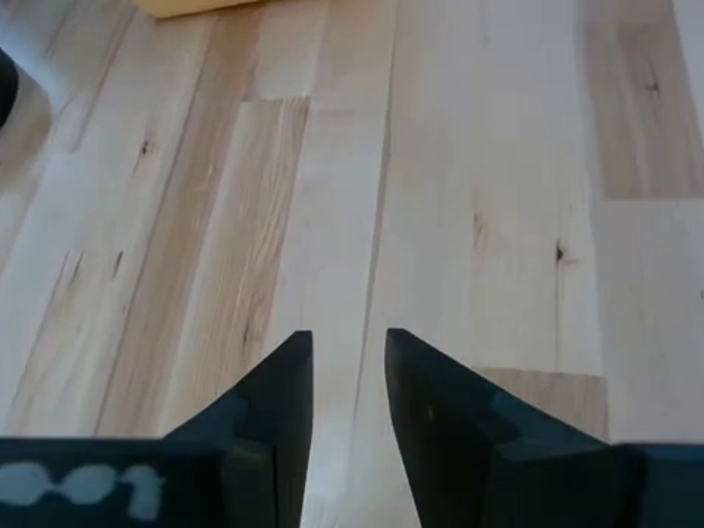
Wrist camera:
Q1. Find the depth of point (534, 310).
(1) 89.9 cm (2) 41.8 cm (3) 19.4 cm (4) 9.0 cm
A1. (3)

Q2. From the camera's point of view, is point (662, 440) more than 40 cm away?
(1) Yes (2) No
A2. (2)

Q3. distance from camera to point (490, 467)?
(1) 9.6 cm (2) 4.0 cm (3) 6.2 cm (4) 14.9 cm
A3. (3)

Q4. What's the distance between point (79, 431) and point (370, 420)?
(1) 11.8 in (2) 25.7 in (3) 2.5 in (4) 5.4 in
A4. (4)

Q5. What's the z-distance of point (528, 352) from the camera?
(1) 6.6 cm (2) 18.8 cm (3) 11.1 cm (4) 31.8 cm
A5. (2)

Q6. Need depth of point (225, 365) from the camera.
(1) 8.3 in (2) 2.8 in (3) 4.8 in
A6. (1)

